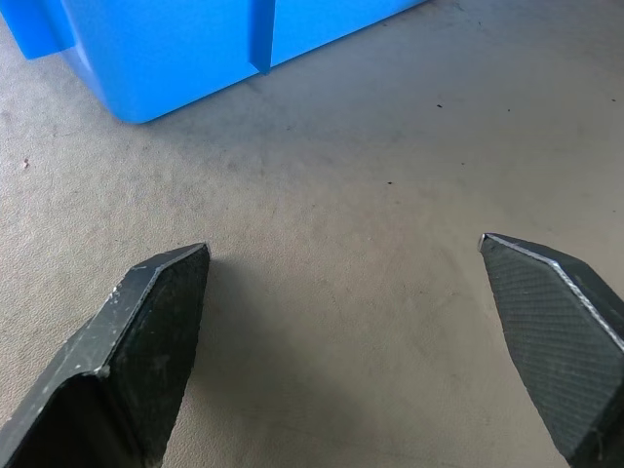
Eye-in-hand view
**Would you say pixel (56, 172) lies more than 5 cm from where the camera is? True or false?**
True.

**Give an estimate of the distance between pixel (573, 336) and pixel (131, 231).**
10.2 cm.

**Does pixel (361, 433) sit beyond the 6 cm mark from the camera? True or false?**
True.

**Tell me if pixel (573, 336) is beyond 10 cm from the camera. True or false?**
False.

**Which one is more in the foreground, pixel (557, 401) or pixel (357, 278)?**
Pixel (557, 401).

